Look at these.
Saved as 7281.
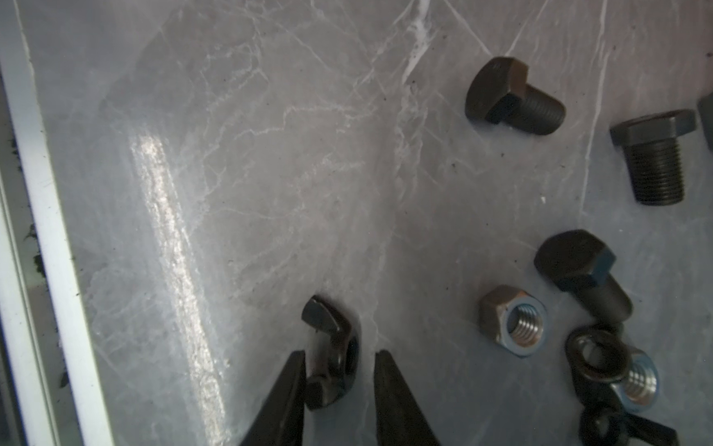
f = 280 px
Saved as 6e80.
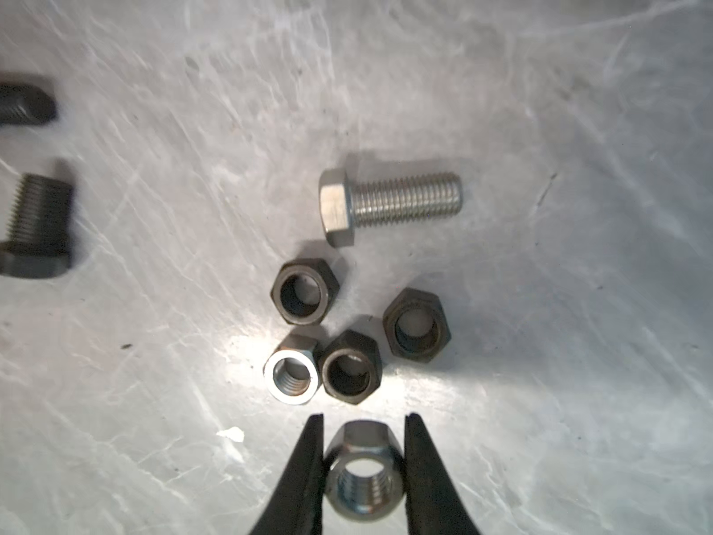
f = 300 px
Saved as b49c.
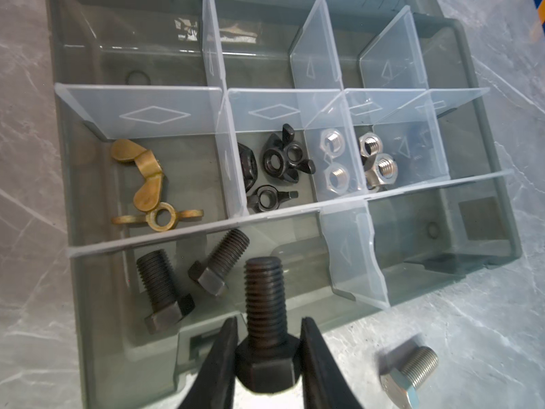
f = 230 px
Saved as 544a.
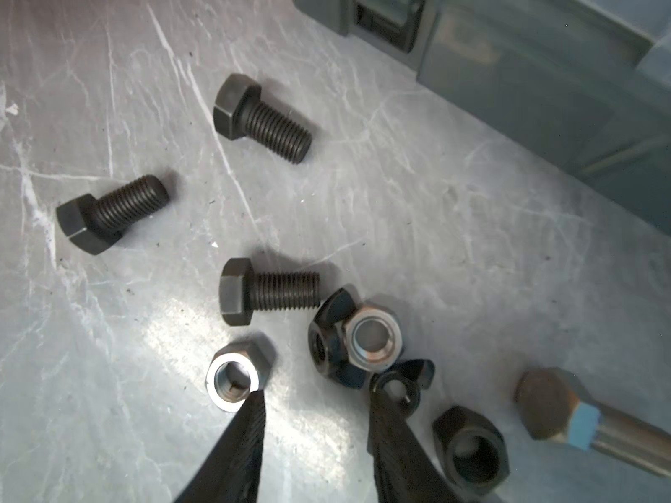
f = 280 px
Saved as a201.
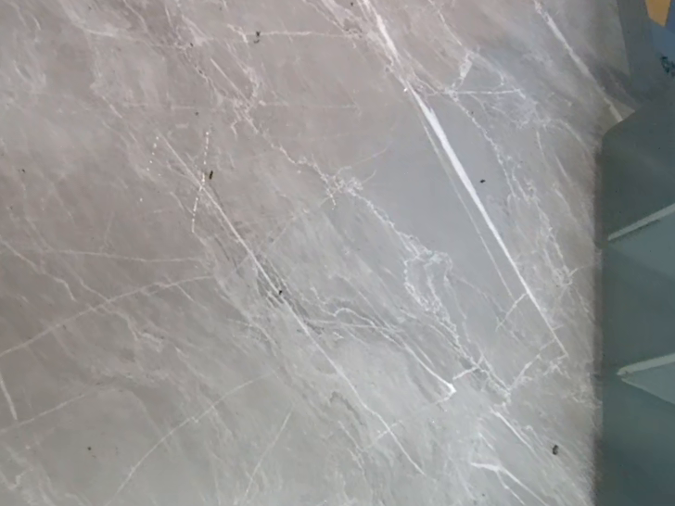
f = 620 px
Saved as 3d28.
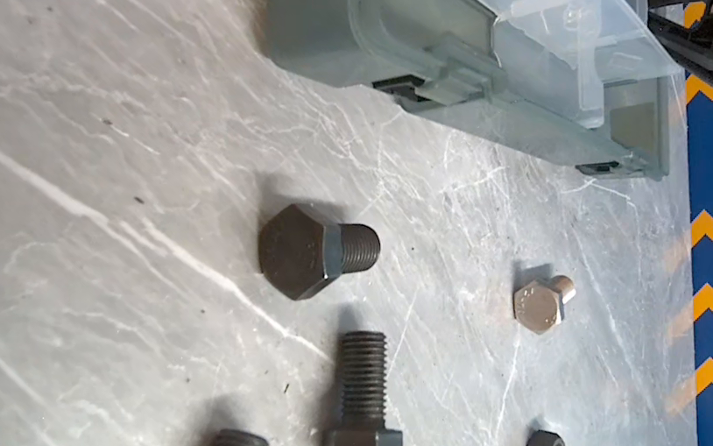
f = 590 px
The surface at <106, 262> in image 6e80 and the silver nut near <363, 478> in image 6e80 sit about 146 millimetres from each other.
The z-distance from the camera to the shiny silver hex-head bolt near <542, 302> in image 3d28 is 297 millimetres.
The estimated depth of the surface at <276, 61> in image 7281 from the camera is 114 millimetres.
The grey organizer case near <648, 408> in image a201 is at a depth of 281 millimetres.
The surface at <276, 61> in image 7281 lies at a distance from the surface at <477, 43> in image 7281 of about 99 millimetres.
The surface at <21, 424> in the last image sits 136 millimetres from the camera.
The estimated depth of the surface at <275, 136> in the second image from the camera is 123 millimetres.
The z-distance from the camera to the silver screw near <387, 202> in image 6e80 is 103 millimetres.
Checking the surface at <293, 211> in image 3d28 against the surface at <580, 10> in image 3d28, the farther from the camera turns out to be the surface at <580, 10> in image 3d28.
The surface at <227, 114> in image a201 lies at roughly 249 millimetres from the camera.
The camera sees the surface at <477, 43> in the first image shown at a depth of 136 millimetres.
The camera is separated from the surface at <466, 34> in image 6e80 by 106 millimetres.
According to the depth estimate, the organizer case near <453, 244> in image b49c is 231 millimetres from the camera.
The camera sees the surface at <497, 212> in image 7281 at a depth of 135 millimetres.
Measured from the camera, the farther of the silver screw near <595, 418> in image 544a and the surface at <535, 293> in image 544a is the surface at <535, 293> in image 544a.
